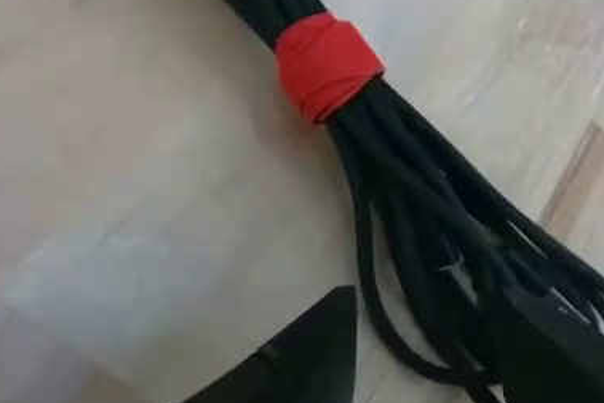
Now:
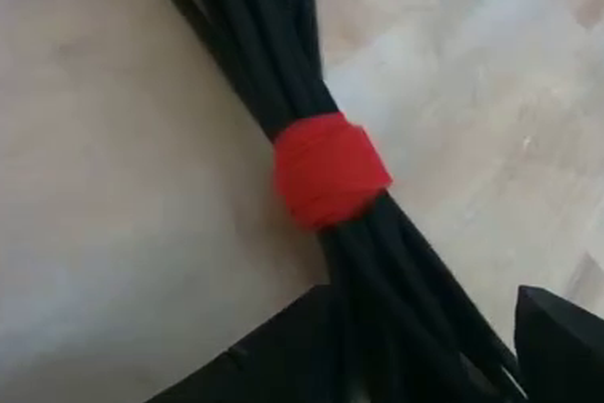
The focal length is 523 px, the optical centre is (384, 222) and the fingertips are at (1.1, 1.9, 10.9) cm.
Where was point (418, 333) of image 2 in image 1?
[427, 199]
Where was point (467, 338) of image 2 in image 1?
[473, 206]
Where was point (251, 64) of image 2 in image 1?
out of view
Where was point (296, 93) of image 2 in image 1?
[286, 0]
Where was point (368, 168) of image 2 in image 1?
[359, 57]
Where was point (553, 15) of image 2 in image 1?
out of view
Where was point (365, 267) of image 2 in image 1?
[369, 145]
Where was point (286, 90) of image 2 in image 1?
[277, 0]
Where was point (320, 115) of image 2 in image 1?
[309, 17]
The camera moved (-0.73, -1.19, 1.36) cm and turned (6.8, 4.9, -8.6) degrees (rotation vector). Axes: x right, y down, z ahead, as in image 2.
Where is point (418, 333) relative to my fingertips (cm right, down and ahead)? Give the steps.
Same point in image 1: (427, 199)
Lens distortion: small
Corrected for the turn = (427, 199) rotated by (-6.8, -4.9, 8.6) degrees = (381, 264)
Parallax in y = 264 − 333 = -69 px
Pixels from centre = 264 − 222 = 42 px
Depth = (focal length × move down − pixels from centre × move ahead) / parallax = (523 × (-1.19) − 42 × 1.36) / (-69) = (-622.37 − 57.12) / (-69) = -679.49 / (-69) = 9.8 cm
Right of the camera = (x − centre x) × depth / focal length = (418 − 384) × 9.8 / 523 = 0.6 cm
Down from the camera = (y − centre y) × depth / focal length = (333 − 222) × 9.8 / 523 = 2.1 cm
Offset = (right, down, depth) − fingertips = (0.6, 2.1, 9.8) − (1.1, 1.9, 10.9) = (-0.5, 0.2, -1.1) cm
Would closing now pinch that exact spot? yes
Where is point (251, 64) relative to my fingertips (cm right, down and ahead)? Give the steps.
Same point in image 1: out of view, so can't triangulate
Depth ≈ 10.5 cm
Right of the camera = (x − centre x) × depth / focal length = (251 − 384) × 10.5 / 523 = -2.7 cm
Down from the camera = (y − centre y) × depth / focal length = (64 − 222) × 10.5 / 523 = -3.2 cm
Offset = (right, down, depth) − fingertips = (-2.7, -3.2, 10.5) − (1.1, 1.9, 10.9) = (-3.8, -5.1, -0.4) cm
Would closing now pinch that exact spot? no
